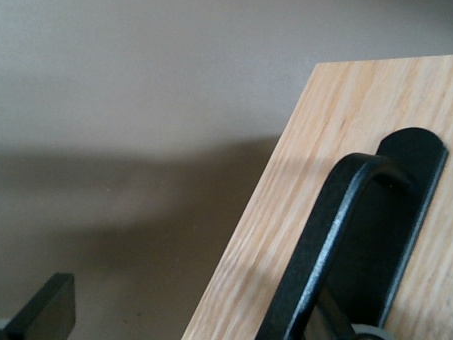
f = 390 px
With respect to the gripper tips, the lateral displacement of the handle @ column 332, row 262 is 2.0 in to the right.
